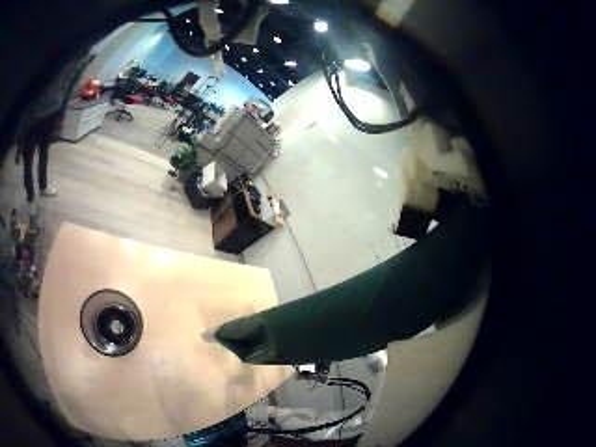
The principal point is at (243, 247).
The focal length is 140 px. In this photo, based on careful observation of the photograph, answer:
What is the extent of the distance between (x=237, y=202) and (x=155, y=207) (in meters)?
1.007

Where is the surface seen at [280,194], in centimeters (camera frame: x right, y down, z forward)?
(48.6, -68.9, 170.3)

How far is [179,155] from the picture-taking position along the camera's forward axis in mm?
1393

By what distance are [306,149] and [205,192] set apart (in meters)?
1.489

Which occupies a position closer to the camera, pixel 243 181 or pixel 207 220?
pixel 243 181

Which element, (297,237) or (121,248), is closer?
(121,248)

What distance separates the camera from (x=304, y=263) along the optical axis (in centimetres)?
129.0

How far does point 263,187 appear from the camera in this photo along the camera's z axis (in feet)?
6.436

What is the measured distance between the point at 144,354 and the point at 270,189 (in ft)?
6.744

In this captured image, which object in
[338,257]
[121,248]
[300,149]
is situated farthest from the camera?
[300,149]

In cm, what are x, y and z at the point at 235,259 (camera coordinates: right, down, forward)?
(-10.0, 17.2, 196.5)

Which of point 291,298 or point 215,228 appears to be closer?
point 291,298

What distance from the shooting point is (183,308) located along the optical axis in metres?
0.488

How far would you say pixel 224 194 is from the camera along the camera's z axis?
1896mm

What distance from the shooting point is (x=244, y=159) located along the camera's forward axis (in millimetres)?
1849

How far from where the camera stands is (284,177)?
67.63 inches

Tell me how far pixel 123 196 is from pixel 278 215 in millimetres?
1715

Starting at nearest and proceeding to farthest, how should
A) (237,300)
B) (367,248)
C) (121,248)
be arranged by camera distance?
(121,248) → (237,300) → (367,248)

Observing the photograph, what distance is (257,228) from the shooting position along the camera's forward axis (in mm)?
1612

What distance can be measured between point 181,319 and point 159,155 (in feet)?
8.480

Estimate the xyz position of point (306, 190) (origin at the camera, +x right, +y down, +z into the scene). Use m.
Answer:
(0.727, -0.651, 1.441)

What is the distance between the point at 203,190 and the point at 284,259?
1329mm

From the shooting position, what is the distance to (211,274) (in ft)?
2.189
